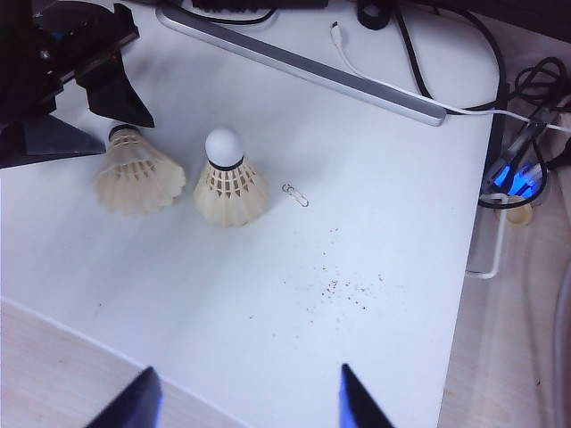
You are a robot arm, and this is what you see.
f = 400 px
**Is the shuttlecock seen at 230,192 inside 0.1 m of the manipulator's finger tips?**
No.

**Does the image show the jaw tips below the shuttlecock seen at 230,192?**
Yes.

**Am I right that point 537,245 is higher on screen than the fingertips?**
Yes.

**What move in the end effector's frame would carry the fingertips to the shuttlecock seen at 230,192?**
0.041 m left, 0.065 m down and 0.207 m forward.

